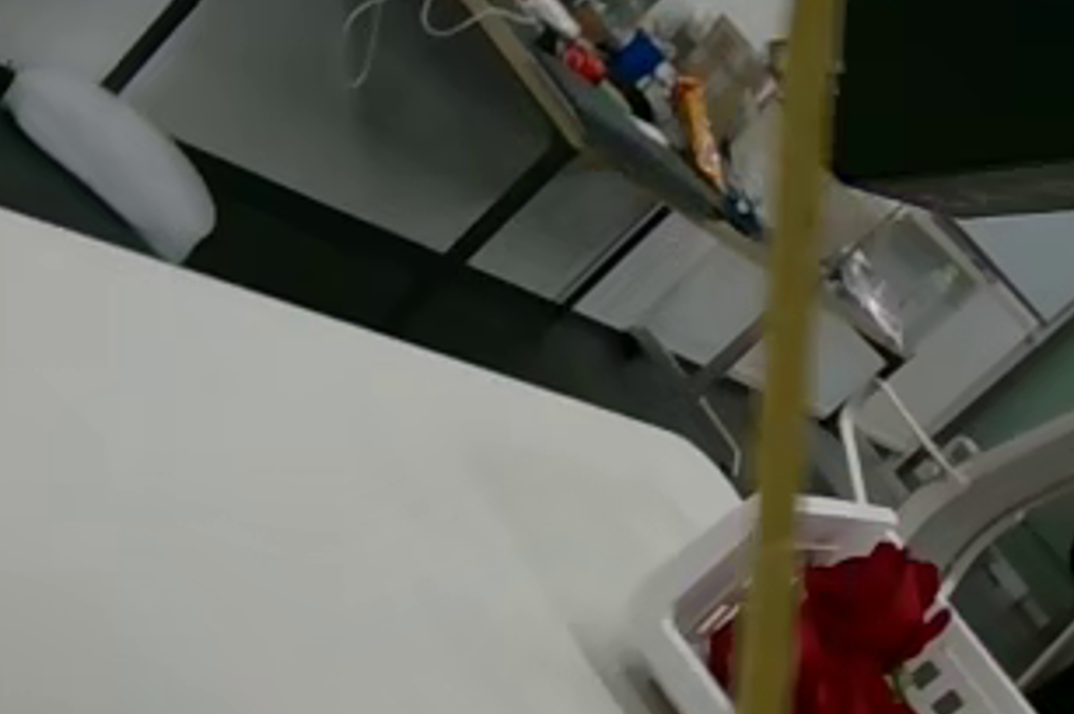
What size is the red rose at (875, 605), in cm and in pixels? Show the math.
True size ≈ 6.6 cm
Opposite edges: (860, 559), (895, 665)
Size in pixels = sqrt((895 - 860)^2 + (665 - 559)^2) = 112 px
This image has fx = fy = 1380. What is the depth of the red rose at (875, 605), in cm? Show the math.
Depth = focal length * true size / size in pixels = 1380 * 6.6 / 112 = 81.3 cm
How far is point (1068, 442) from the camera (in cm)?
265.5
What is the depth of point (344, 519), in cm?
61.9
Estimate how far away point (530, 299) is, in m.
3.77
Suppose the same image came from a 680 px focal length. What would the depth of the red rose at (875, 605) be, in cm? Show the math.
Depth = focal length * true size / size in pixels = 680 * 6.6 / 112 = 40.1 cm
